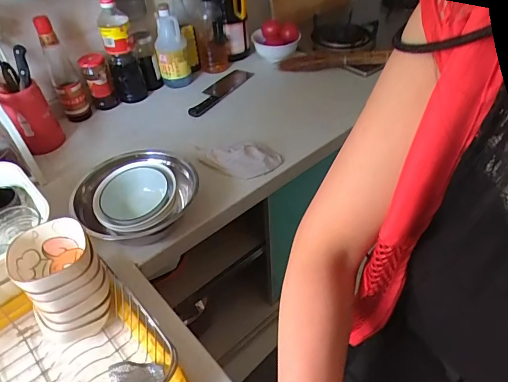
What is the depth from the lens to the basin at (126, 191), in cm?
74.9
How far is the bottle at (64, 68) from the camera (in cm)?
96.7
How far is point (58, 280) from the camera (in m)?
0.508
